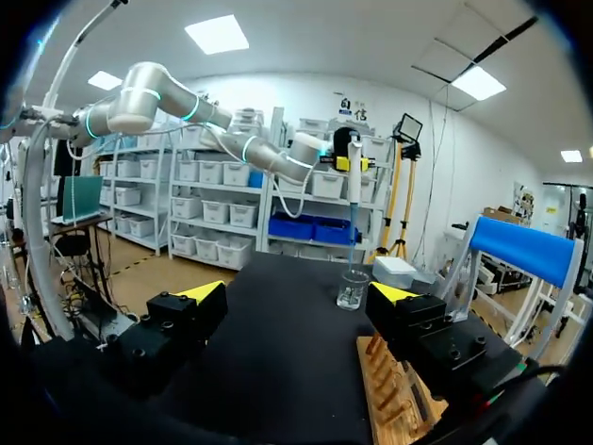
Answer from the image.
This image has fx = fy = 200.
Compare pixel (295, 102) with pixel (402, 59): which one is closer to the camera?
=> Pixel (402, 59).
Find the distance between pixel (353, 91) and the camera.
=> 2.09 m.
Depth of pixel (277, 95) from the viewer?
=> 2.18 m.
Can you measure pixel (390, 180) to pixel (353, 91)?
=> 1.36 m.
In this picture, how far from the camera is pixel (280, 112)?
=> 1.72 m.
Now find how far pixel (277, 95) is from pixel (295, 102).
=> 0.26 m.
